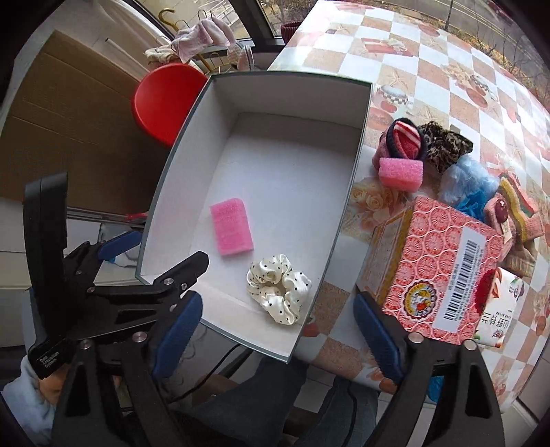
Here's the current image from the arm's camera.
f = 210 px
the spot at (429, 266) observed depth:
3.8 in
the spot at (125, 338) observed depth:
3.1 in
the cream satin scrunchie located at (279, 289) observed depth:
9.4 in
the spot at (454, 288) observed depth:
3.5 in
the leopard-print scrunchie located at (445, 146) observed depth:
6.7 in
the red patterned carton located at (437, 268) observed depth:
3.7 in
